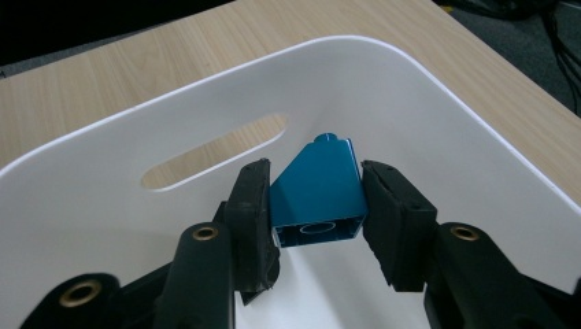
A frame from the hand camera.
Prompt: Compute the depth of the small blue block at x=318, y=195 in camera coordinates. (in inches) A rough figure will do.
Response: 3 inches

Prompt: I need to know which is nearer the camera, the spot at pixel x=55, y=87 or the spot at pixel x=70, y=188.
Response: The spot at pixel x=70, y=188

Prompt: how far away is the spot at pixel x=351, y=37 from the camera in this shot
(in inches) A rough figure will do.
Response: 5 inches

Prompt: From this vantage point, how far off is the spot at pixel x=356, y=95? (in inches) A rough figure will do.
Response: 6 inches

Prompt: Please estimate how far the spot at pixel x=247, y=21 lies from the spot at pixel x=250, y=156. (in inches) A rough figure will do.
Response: 10 inches

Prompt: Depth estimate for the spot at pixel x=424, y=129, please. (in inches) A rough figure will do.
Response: 5 inches

